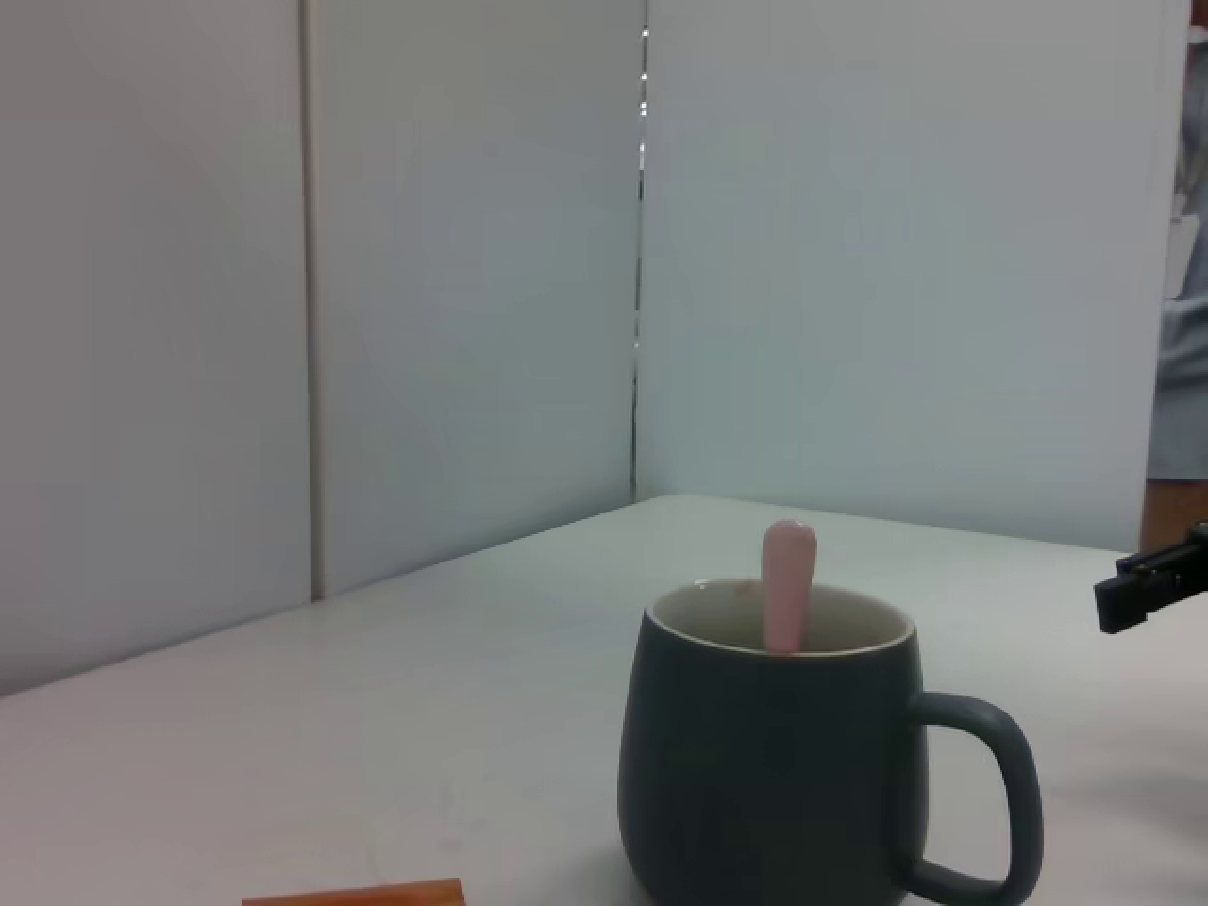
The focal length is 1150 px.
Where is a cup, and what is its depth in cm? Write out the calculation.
Location: (772, 765)
Endpoints: (623, 743), (1025, 743)
Apparent size = 1025 - 623 = 402 px
True size ~ 11.0 cm
Distance from the camera = focal length * true size / apparent size = 1150 * 11.0 / 402 = 31.5 cm
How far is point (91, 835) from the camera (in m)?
0.390
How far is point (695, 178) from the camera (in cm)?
94.9
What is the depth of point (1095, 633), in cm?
62.7
